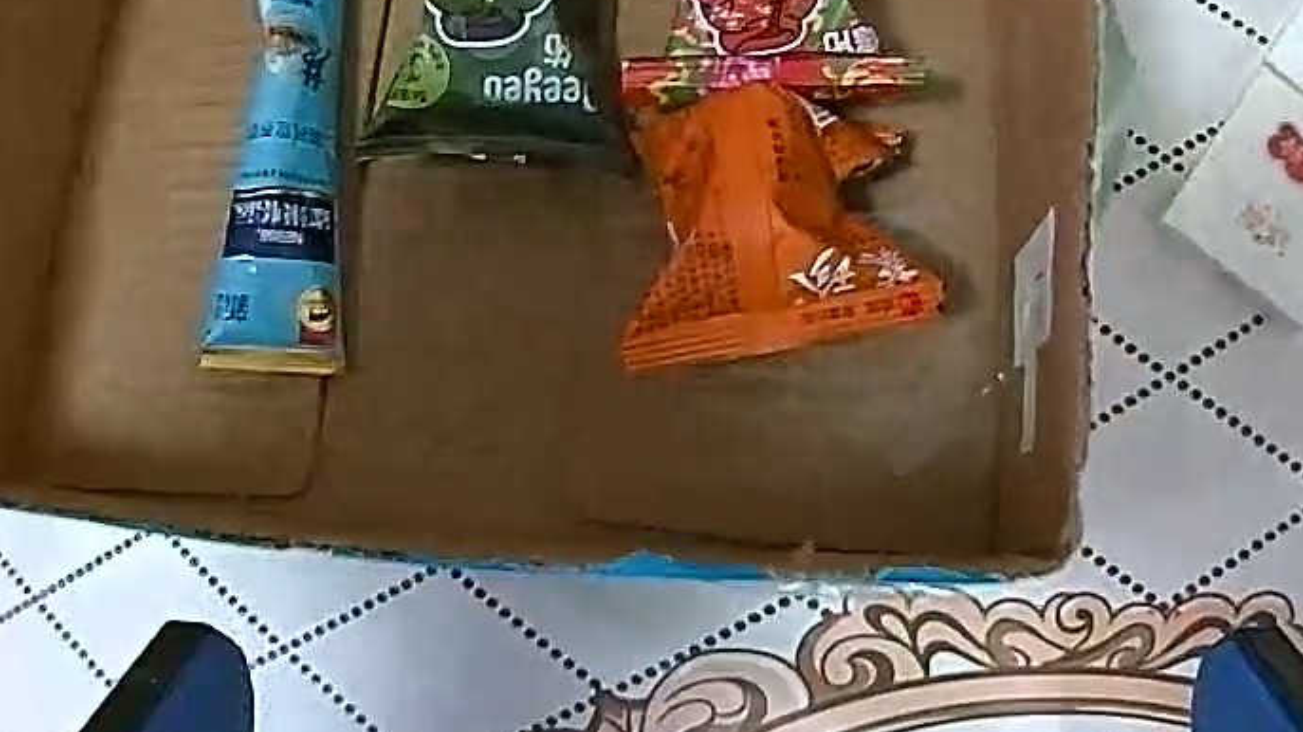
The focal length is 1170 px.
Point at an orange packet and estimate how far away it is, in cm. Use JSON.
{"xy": [776, 232], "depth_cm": 28.7}
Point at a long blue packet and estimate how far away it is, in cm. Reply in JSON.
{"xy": [287, 128], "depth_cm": 34.6}
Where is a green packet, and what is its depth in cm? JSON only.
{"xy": [511, 14], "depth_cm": 33.3}
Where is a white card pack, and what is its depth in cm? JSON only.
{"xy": [1298, 156], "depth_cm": 33.1}
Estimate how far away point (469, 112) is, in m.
0.335
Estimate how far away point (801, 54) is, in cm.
31.8
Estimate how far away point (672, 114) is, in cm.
33.0
